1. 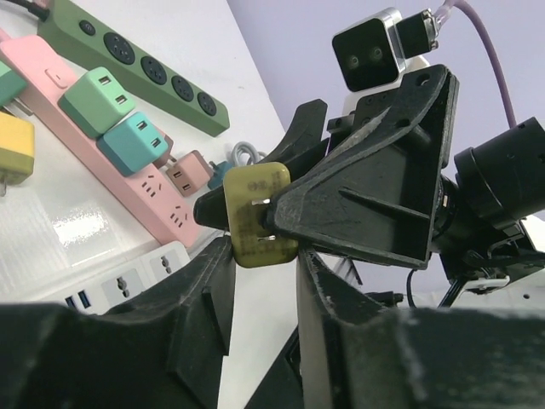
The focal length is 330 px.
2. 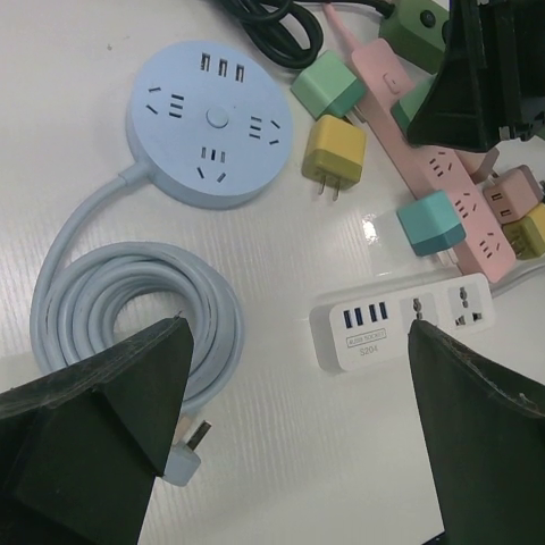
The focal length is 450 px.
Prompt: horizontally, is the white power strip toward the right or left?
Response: right

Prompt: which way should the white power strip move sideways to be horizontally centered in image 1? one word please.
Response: right

